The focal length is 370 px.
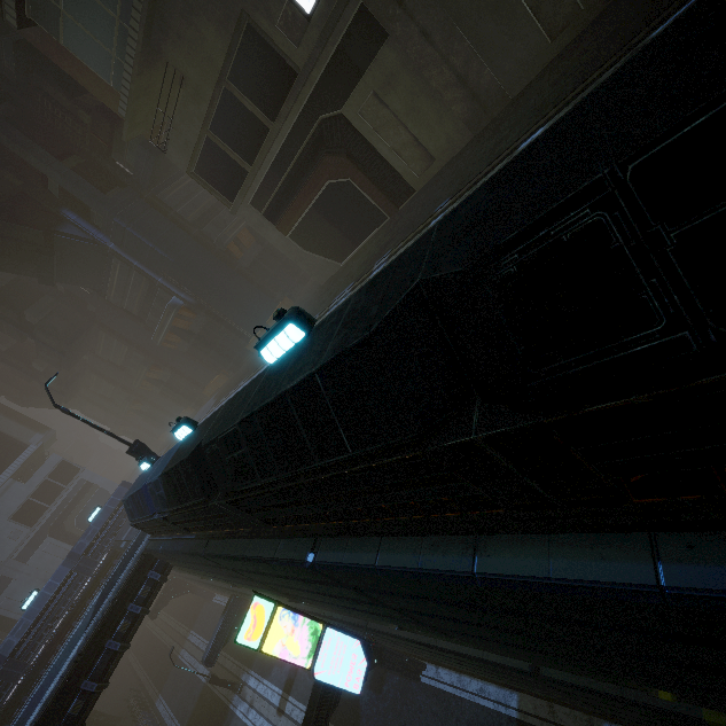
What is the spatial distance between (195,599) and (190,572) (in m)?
28.4

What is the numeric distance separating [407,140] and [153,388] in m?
37.0

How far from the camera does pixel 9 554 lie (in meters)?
41.7

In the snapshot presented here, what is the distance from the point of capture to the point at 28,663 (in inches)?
910

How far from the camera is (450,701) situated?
14456 mm

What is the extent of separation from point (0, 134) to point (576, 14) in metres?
28.9

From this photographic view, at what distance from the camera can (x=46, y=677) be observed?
15.9 m

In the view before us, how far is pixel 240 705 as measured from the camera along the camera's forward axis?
79.3ft

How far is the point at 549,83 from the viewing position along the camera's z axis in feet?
33.9

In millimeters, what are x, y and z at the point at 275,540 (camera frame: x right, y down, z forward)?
(-1686, 3420, 7079)

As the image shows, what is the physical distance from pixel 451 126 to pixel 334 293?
8049mm

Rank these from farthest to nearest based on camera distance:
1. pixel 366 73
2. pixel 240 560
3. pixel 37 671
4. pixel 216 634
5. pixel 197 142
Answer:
pixel 37 671 > pixel 216 634 > pixel 197 142 > pixel 366 73 > pixel 240 560

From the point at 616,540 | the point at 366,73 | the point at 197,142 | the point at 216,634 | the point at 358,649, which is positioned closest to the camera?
the point at 616,540

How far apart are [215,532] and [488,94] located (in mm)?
16396

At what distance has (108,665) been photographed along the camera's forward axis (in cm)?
1524

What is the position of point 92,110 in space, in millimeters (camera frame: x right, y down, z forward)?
(-15654, -14598, 21130)

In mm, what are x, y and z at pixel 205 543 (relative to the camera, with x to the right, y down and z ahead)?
(-4450, 5080, 10377)

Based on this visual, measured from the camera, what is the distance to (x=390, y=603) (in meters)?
6.04

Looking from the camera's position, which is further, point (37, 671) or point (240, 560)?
point (37, 671)

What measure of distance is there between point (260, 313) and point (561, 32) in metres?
21.5

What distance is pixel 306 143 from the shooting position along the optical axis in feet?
52.5

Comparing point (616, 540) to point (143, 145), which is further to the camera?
point (143, 145)

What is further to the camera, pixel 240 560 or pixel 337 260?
pixel 337 260
